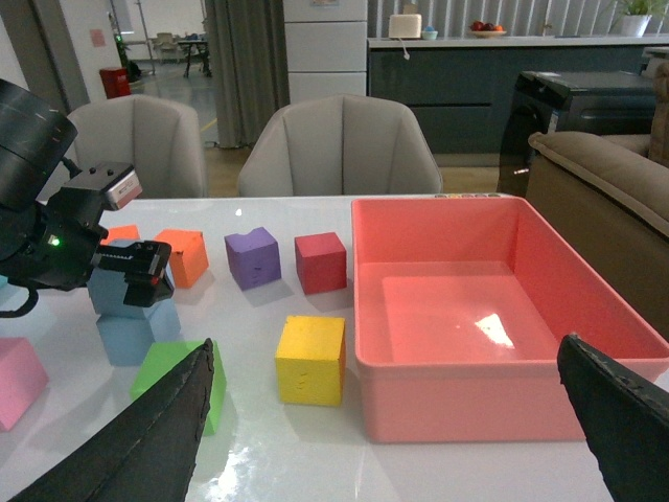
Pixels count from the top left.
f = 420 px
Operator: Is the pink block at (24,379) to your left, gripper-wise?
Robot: Yes
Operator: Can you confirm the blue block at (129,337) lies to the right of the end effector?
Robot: No
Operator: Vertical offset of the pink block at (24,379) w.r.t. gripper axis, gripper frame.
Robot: Down 23.7 cm
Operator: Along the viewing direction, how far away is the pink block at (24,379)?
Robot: Approximately 40.4 cm
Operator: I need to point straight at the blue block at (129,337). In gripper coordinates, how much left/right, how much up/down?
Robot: Left 22.6 cm, down 22.3 cm
